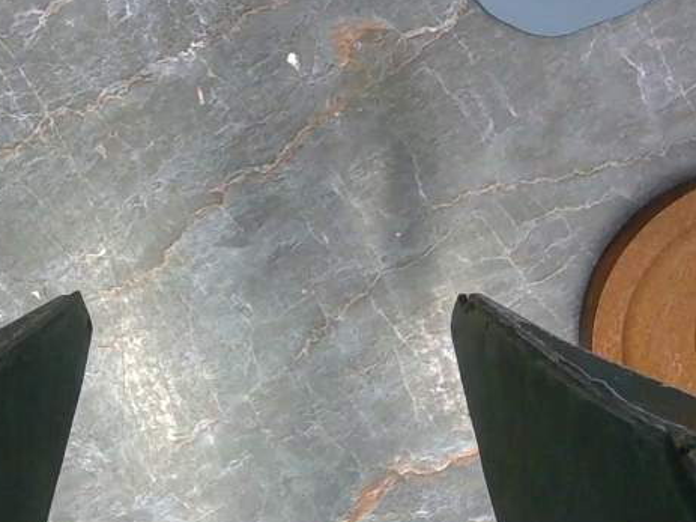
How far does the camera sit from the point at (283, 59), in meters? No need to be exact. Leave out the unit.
0.21
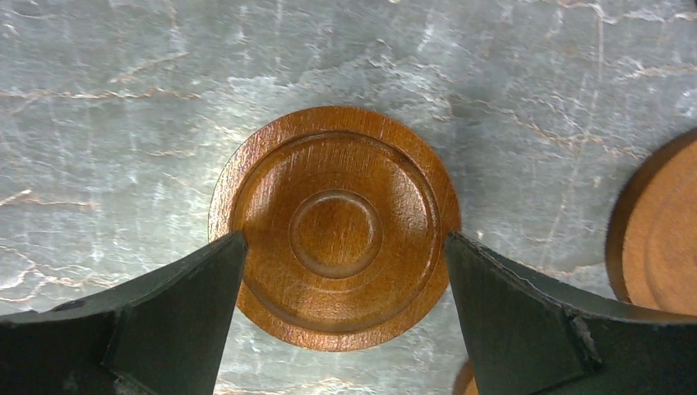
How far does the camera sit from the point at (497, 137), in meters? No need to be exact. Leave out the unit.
0.16
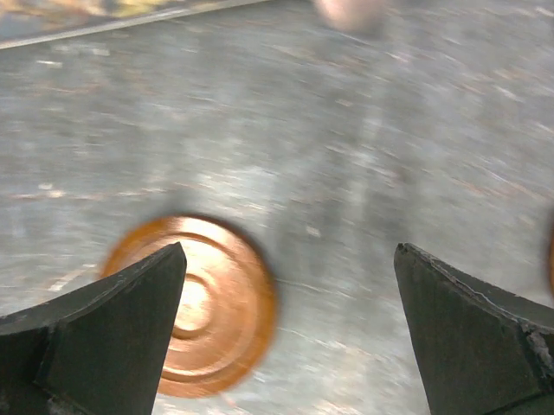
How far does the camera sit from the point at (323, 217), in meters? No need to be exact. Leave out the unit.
0.22
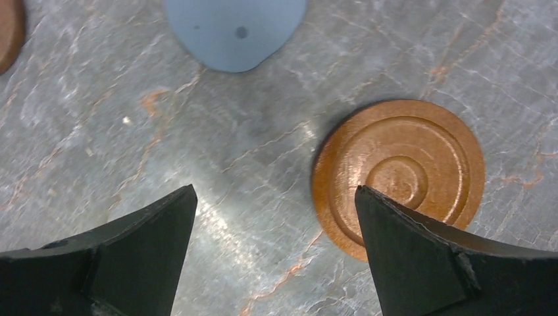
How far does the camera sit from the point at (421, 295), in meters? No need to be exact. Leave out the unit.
0.08
